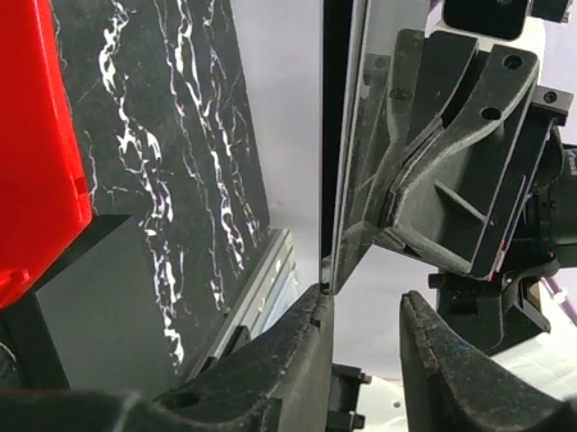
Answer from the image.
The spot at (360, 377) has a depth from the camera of 51.6cm.
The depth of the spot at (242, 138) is 64.1cm.
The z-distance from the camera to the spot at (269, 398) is 7.4cm.
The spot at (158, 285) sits 47.1cm from the camera.
